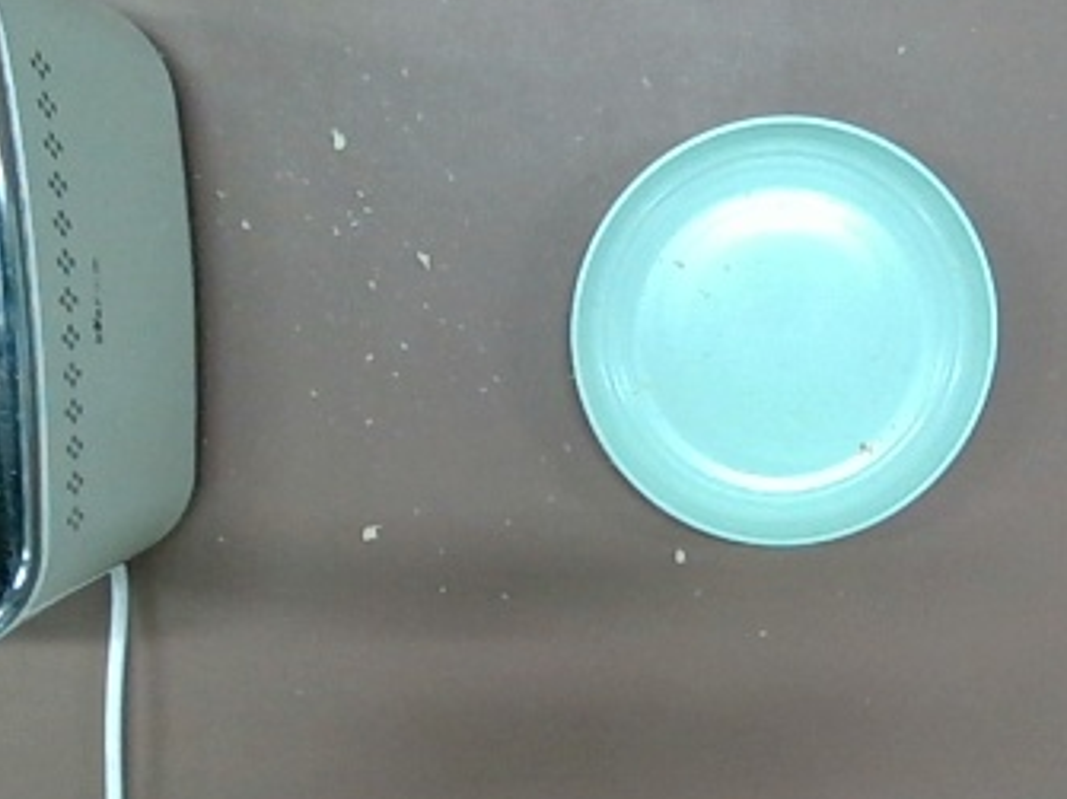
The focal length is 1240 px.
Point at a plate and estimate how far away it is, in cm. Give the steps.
Position in the image: (788, 291)
Opposite edges: (571, 331), (995, 331)
Span in the image = 995 - 571 = 424 px
Real span ~ 19.8 cm
Distance from the camera = focal length * real span / span in the image = 1240 * 19.8 / 424 = 57.9 cm
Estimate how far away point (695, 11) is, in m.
0.564
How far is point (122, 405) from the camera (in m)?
0.485
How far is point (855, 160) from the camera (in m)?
0.567
